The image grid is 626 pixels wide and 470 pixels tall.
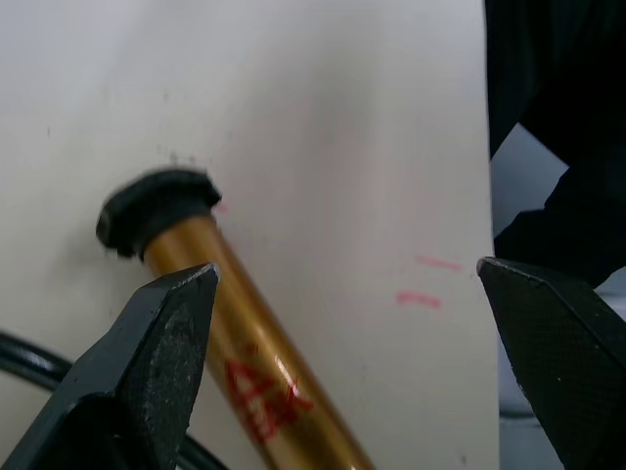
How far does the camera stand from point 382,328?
15.9 cm

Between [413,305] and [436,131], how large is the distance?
0.103 meters

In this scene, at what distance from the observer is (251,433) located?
0.379 ft

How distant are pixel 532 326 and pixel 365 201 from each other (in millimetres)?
114

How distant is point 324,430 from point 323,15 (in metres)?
0.231

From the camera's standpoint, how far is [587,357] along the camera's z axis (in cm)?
6.4

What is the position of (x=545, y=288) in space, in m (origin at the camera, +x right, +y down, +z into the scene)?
(0.045, 0.010, 0.075)

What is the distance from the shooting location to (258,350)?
0.120 meters

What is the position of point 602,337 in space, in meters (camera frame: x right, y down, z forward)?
(0.046, 0.016, 0.061)

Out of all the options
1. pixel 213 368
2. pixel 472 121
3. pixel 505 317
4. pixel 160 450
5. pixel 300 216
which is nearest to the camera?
pixel 160 450

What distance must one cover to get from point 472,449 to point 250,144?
15.9cm

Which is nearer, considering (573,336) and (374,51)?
(573,336)

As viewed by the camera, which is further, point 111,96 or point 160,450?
point 111,96

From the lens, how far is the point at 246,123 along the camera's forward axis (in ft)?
0.632

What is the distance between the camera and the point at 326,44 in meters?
0.226

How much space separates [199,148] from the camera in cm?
18.1

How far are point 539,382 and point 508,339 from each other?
13 mm

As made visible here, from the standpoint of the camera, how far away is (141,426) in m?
0.060

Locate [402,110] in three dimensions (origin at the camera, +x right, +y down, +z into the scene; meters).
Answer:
(0.049, -0.071, 0.215)

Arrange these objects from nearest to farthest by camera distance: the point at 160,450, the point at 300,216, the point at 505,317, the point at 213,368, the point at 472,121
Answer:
the point at 160,450 < the point at 505,317 < the point at 213,368 < the point at 300,216 < the point at 472,121

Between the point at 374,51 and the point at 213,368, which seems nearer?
the point at 213,368

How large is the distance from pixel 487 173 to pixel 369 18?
0.126 metres

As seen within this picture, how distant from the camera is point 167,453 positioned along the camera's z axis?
6.7 centimetres
